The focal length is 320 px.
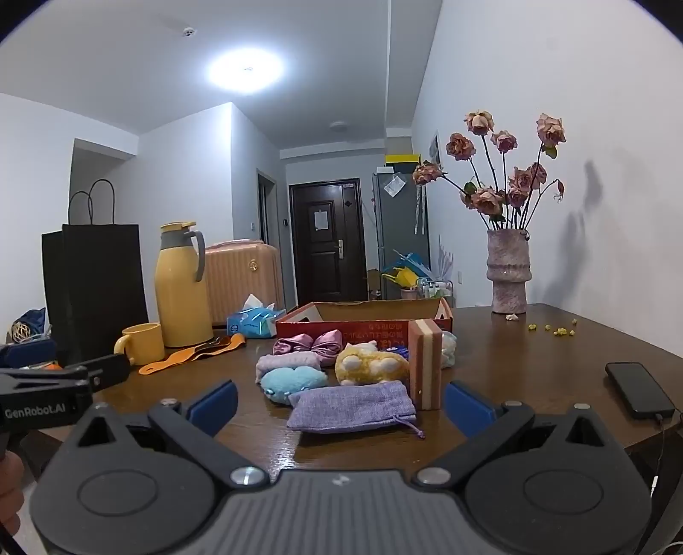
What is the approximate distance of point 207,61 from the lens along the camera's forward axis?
74.01 inches

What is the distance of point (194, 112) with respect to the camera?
275.3cm

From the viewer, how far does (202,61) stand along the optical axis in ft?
6.131

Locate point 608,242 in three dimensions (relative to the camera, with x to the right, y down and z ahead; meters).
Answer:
(0.643, -0.158, 0.554)

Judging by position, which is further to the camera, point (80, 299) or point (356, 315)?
point (356, 315)

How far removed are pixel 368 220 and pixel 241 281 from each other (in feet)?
14.134

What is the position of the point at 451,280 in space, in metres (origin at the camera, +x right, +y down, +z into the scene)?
(0.836, -0.210, 2.339)

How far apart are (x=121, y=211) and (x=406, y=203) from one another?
334.0 cm

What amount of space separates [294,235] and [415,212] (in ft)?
7.976

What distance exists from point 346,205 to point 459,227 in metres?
3.179

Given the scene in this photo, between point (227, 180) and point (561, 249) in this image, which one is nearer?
point (561, 249)

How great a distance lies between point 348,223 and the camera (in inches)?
195.22

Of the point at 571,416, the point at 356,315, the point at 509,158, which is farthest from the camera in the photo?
the point at 509,158

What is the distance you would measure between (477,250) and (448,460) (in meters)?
1.845

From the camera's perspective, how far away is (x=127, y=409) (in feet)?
1.225

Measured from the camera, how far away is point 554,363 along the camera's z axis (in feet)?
1.423

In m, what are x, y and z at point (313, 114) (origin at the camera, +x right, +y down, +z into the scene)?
(-0.357, -2.387, 3.381)

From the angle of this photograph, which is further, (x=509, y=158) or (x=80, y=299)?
(x=509, y=158)

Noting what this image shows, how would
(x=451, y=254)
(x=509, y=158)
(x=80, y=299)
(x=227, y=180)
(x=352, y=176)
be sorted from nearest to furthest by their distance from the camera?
(x=80, y=299)
(x=509, y=158)
(x=451, y=254)
(x=227, y=180)
(x=352, y=176)

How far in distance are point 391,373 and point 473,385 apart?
121 mm

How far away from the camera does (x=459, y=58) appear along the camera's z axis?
4.220 feet

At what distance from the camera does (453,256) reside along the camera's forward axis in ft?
7.481

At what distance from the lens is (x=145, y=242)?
9.950ft
